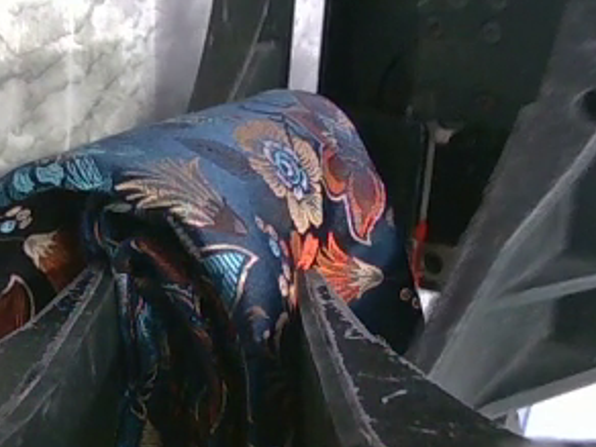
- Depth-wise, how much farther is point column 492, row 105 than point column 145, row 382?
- 70 millimetres.
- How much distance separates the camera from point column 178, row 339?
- 126 millimetres.
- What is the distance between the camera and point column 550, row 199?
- 156 millimetres.
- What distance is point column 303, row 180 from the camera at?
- 149 millimetres.
